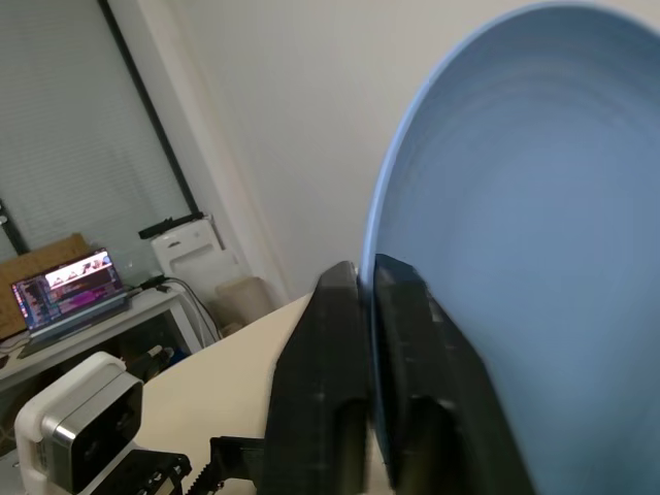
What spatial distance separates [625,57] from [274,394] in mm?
160

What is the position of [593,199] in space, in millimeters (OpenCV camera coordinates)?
(96, -17, 144)

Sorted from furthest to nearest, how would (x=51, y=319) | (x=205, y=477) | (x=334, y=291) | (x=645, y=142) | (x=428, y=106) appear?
1. (x=51, y=319)
2. (x=205, y=477)
3. (x=645, y=142)
4. (x=428, y=106)
5. (x=334, y=291)

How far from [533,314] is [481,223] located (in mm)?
35

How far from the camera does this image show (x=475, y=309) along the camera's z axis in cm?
12.5

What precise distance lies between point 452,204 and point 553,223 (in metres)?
0.042

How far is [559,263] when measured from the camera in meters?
0.137

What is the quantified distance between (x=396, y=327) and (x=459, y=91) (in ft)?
0.256

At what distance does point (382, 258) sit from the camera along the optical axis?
88 millimetres

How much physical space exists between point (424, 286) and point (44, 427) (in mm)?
171

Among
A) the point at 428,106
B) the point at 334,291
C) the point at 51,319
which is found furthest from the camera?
the point at 51,319

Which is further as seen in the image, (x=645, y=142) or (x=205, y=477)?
(x=205, y=477)

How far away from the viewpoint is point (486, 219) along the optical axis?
129 mm

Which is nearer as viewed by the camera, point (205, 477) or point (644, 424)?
point (644, 424)

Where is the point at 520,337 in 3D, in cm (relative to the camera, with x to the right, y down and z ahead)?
(6.2, 2.9, 12.9)

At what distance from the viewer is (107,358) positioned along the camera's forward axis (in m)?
0.204

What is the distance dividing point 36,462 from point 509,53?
0.234 metres

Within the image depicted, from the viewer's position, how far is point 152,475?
22.0 cm

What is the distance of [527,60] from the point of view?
126mm

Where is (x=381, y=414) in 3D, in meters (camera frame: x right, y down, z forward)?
(0.010, 0.030, 0.074)

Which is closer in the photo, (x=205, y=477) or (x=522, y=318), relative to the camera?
(x=522, y=318)

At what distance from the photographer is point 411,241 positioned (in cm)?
11.4

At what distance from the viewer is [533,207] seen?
13.5 cm
